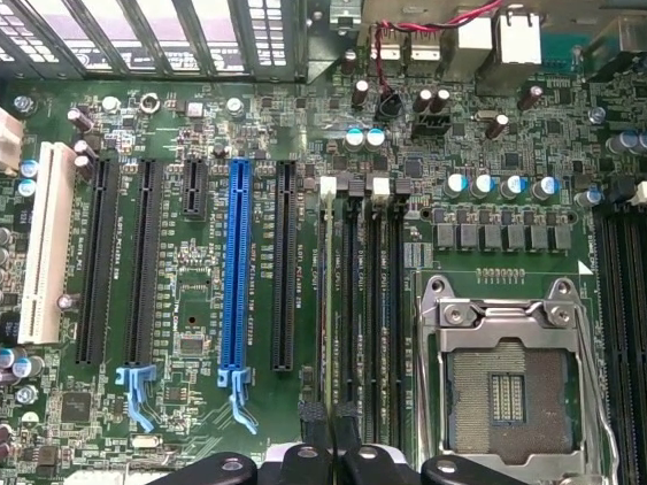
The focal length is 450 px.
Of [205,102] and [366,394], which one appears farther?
[205,102]

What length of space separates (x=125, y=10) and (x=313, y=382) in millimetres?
167

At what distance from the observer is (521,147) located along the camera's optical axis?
8.55 inches

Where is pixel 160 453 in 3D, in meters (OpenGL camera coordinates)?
(-0.069, -0.089, -0.186)

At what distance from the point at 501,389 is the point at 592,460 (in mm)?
46

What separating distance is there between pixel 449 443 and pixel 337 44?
0.184 metres

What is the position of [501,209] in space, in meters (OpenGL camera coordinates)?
(0.082, 0.015, -0.211)

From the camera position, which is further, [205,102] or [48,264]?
[205,102]

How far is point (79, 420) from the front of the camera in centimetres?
18.7

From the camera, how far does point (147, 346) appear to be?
7.52 inches

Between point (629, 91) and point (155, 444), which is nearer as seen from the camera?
point (155, 444)

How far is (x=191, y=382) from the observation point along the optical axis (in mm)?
192

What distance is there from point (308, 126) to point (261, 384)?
0.120 metres

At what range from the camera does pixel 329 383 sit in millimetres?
190

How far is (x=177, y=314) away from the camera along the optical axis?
0.646ft

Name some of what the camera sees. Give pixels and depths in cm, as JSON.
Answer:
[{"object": "motherboard", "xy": [191, 117], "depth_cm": 21.3}, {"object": "ram", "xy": [328, 313], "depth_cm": 19.9}, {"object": "processor socket", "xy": [508, 380], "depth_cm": 19.6}]

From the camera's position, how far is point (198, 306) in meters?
0.198

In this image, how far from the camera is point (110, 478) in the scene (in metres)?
0.177
